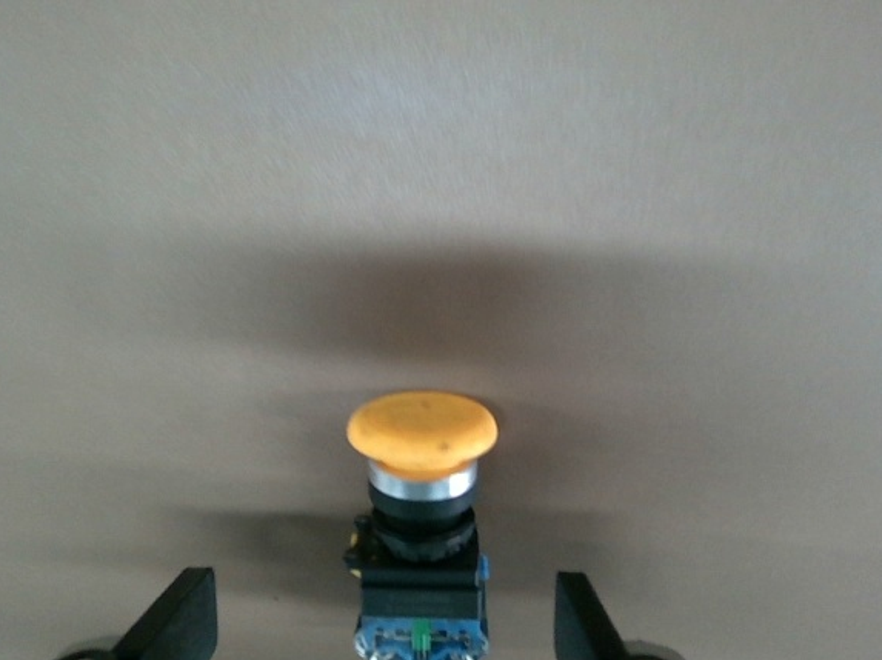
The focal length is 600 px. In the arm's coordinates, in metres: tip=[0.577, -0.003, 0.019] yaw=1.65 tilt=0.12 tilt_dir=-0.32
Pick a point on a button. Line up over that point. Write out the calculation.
Button: at (420, 531)
Going straight down, the gripper lands at: (390, 588)
Error right in the image ≈ 0.008 m
Error up in the image ≈ 0.018 m
Image right, in the arm's axes = (cos(yaw), sin(yaw)) = (cos(1.65), sin(1.65)) = (-0.079, 0.997)
Image up, in the arm's axes = (-sin(yaw), cos(yaw)) = (-0.997, -0.079)
Move = error right × image right + error up × image up = 0.008 × (-0.079, 0.997) + 0.018 × (-0.997, -0.079) = (-0.019, 0.007) m
New position = tip + move = (0.577, -0.003) + (-0.019, 0.007) = (0.558, 0.004) m
Distance to move = √((-0.019)² + 0.007²) = 0.02025 m
Lined up to begin with (within 0.02 m)? 0.02025 ≥ 0.02, so no
